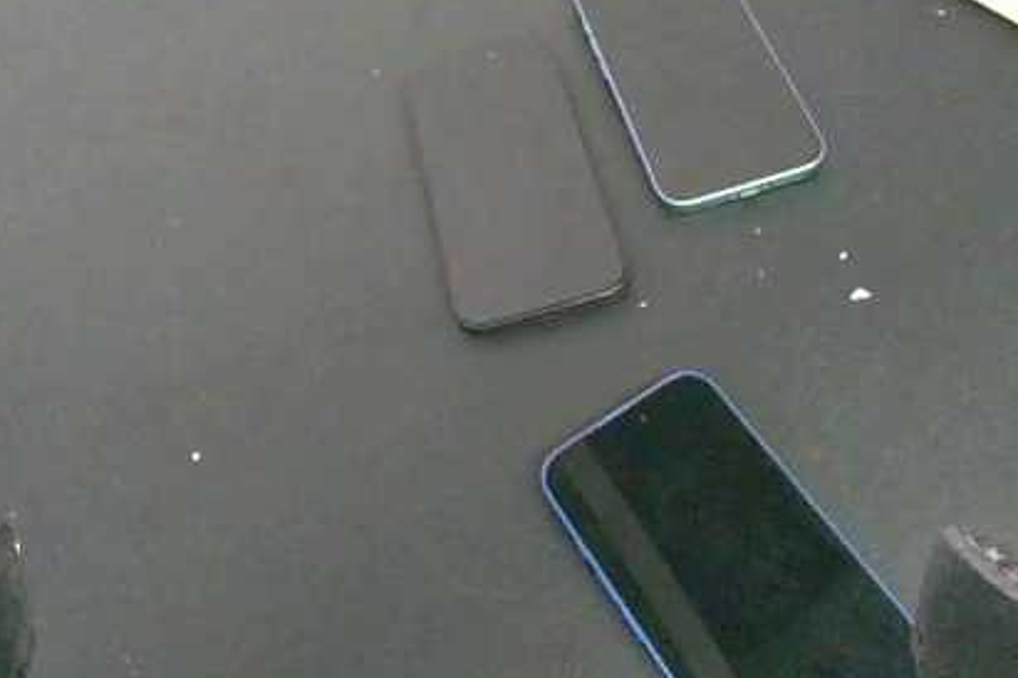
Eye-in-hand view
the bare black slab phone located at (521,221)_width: 68mm
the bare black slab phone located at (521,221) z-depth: 399mm
